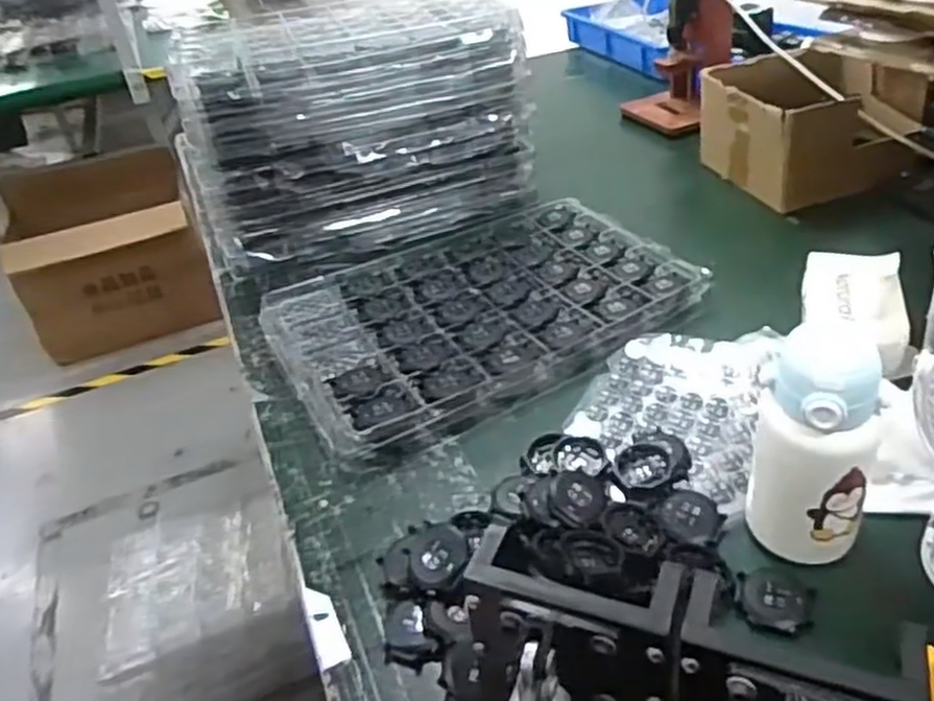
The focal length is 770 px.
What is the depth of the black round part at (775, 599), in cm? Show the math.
Edges: (734, 603), (815, 603)
True span ≈ 5.7 cm
Apparent span = 815 - 734 = 81 px
Depth = focal length · true span / apparent span = 770 · 5.7 / 81 = 54.2 cm
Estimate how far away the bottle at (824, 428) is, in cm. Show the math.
Edges: (834, 321), (798, 564)
True span ≈ 17.8 cm
Apparent span = √((834 - 798)² + (564 - 321)²) = 246 px
Depth = focal length · true span / apparent span = 770 · 17.8 / 246 = 55.7 cm
